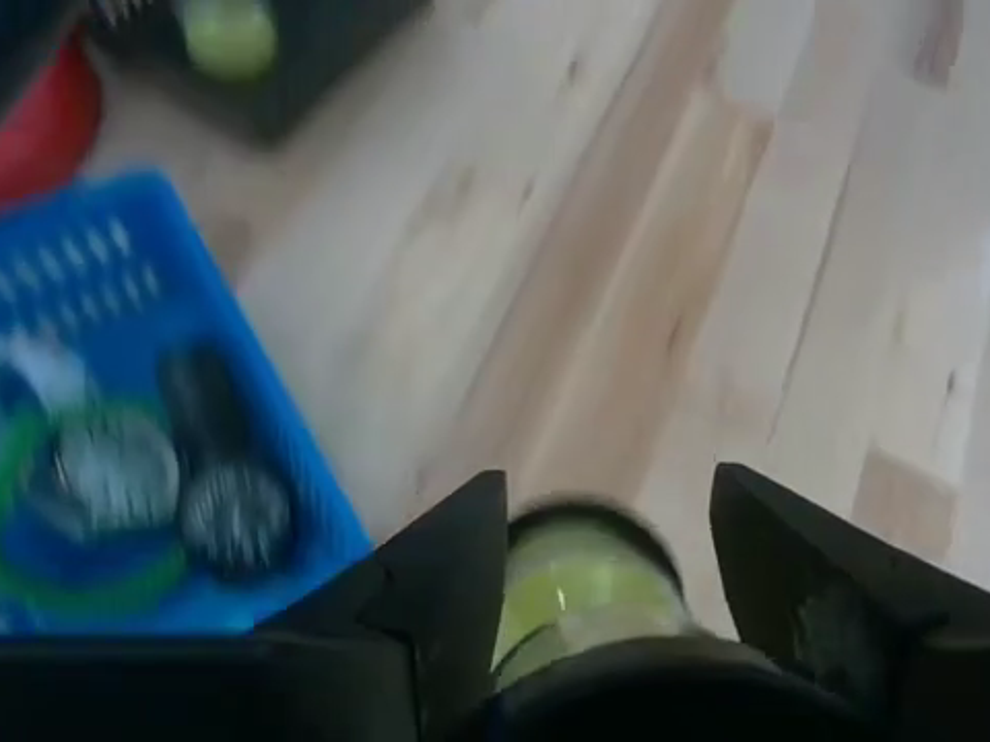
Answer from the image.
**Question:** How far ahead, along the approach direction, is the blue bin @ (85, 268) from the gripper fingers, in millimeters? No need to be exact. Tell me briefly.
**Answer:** Something like 119 mm.

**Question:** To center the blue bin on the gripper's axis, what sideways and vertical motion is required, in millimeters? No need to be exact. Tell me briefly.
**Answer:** Roughly 165 mm to the left and 15 mm up.

